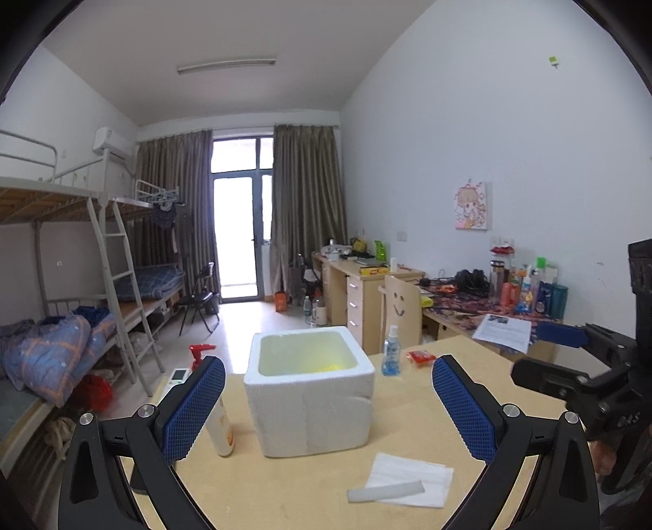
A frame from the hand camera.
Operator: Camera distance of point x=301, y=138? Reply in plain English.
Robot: Measured from the camera, point x=301, y=138 is 341.9 cm away.
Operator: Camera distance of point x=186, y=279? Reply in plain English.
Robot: Measured from the camera, point x=186, y=279 is 333.0 cm away.
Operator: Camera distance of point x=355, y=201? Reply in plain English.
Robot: Measured from the camera, point x=355, y=201 is 334.1 cm away.
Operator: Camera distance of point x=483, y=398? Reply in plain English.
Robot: Measured from the camera, point x=483, y=398 is 7.1 cm away.
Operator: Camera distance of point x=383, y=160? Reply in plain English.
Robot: Measured from the camera, point x=383, y=160 is 242.2 cm away.
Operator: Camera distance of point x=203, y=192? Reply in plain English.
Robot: Measured from the camera, point x=203, y=192 is 323.9 cm away.
